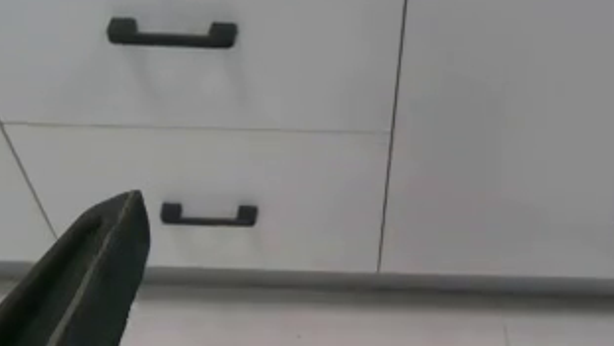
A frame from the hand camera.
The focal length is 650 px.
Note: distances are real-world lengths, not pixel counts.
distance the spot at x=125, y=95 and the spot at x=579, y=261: 54.2 centimeters
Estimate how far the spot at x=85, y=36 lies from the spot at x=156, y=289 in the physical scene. 42.7 centimeters
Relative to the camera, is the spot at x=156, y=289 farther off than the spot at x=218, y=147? yes
